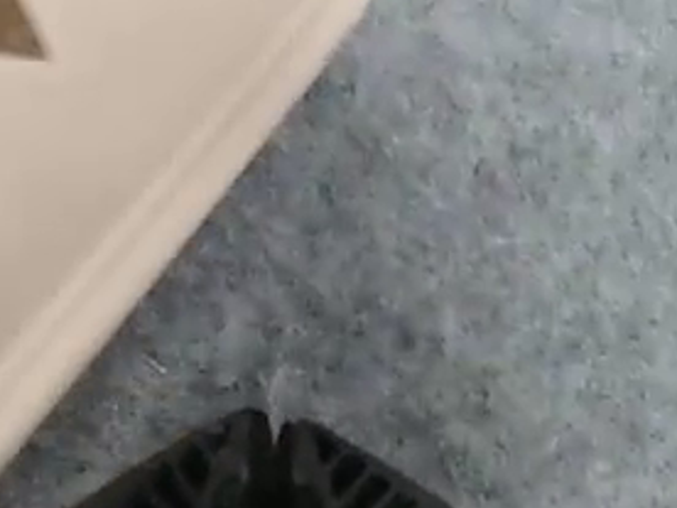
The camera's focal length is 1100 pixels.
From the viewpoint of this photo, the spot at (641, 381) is 204 millimeters away.
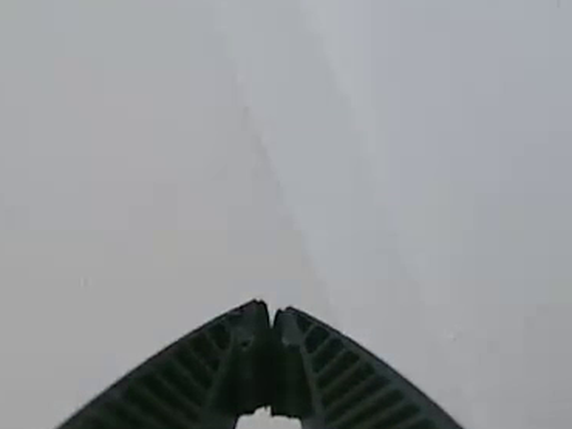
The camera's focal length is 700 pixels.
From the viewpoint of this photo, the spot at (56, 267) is 495 millimeters away.
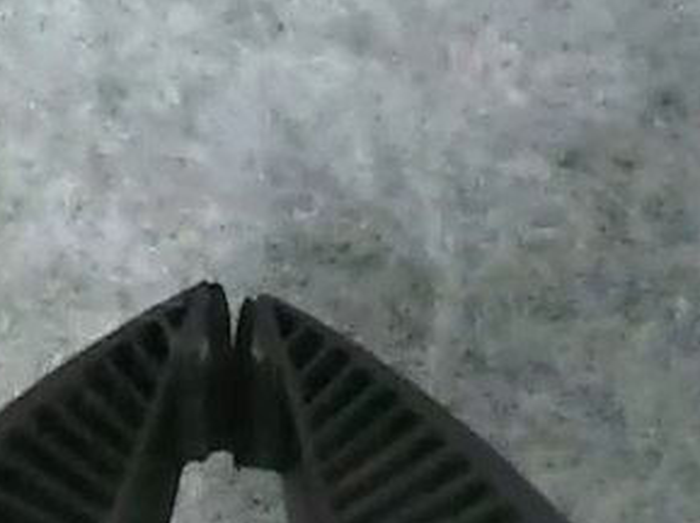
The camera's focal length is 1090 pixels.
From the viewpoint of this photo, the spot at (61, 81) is 141 millimeters away.
